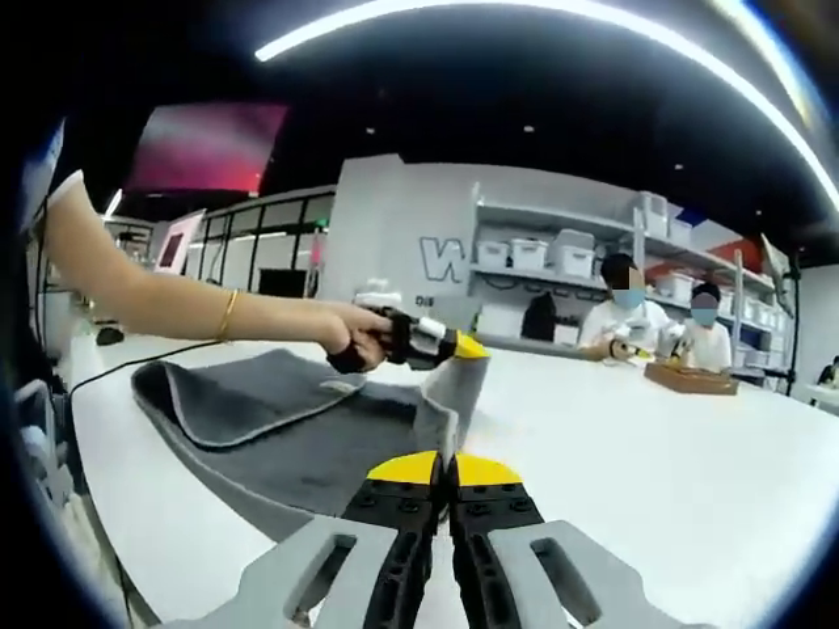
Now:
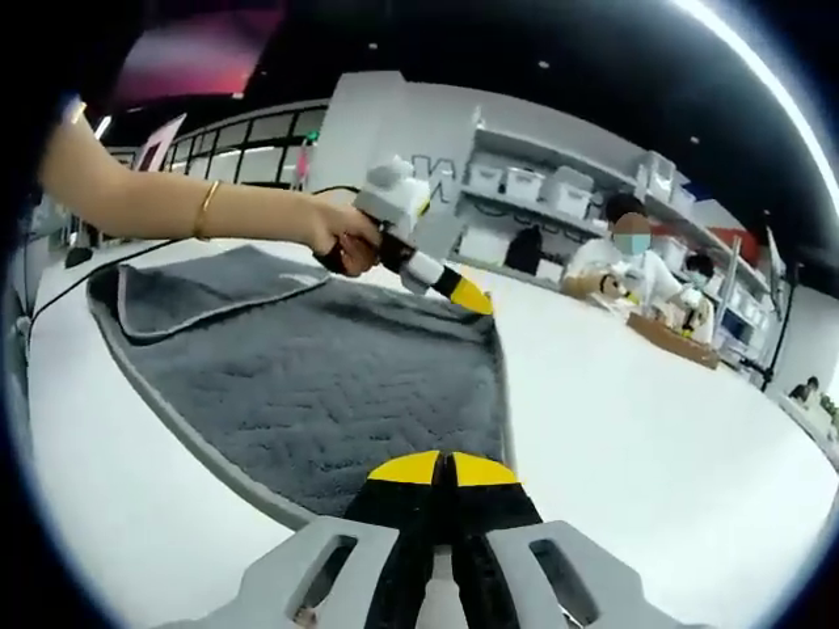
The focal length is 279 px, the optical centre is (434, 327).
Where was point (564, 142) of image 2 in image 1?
[560, 204]
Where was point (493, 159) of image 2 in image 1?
[497, 233]
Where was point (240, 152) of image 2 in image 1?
[254, 237]
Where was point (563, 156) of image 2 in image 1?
[561, 219]
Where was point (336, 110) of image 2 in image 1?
[342, 197]
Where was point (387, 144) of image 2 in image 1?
[393, 229]
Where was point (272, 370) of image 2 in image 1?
[336, 476]
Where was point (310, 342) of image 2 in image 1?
[361, 450]
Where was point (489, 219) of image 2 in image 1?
[502, 293]
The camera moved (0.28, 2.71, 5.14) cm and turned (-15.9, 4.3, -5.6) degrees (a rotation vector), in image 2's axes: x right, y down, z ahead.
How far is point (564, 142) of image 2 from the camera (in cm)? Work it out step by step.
Match in image 1: (560, 204)
Lens distortion: too large to triangulate
Estimated depth ~ 218.0 cm
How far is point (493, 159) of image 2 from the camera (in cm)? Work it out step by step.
Match in image 1: (497, 233)
Lens distortion: too large to triangulate
Estimated depth ~ 230.1 cm
